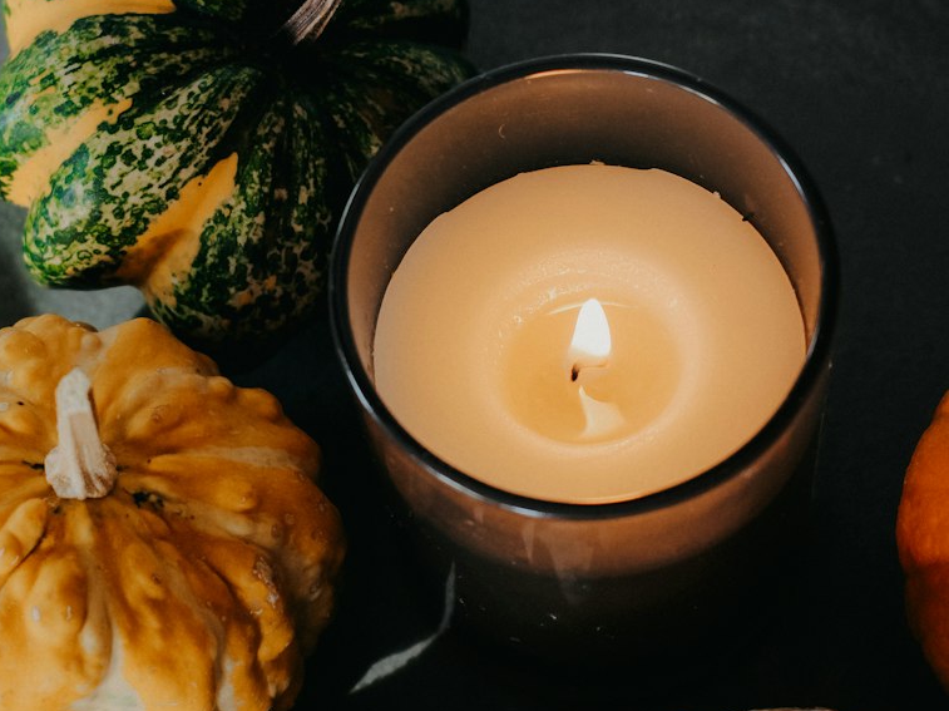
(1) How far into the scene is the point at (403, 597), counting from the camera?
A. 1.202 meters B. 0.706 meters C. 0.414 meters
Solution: C
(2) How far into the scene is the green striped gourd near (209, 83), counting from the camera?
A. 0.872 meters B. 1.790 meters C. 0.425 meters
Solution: C
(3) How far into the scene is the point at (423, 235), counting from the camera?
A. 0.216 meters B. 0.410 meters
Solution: B
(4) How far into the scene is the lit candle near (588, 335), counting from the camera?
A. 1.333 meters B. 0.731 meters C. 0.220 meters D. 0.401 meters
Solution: D
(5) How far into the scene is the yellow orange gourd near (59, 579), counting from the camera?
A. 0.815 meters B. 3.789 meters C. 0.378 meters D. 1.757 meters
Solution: C
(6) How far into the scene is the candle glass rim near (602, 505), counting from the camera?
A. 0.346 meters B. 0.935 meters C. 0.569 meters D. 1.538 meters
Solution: A
